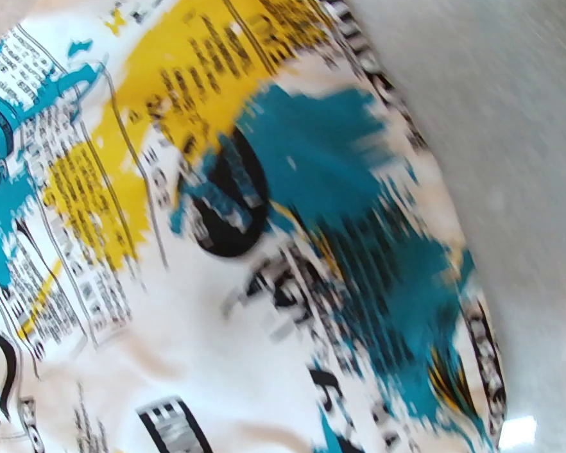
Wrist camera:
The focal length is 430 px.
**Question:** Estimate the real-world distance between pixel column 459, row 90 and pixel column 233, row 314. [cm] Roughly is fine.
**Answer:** 11

